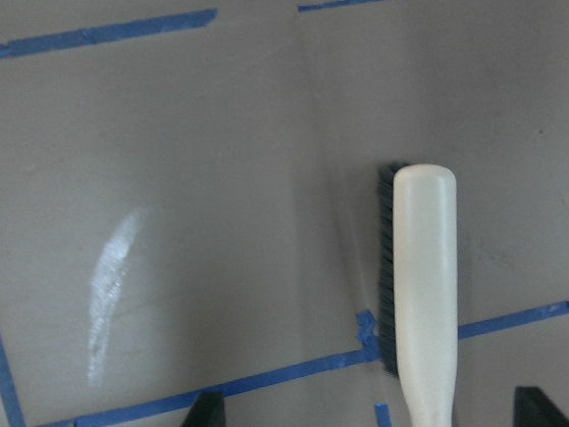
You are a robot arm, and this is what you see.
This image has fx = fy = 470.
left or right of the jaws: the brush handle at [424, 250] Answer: Looks like right.
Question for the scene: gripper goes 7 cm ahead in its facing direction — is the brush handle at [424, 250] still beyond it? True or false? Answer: true
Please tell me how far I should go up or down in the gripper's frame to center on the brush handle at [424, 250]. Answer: It's 3.2 cm up.
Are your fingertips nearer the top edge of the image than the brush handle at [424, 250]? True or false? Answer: False.
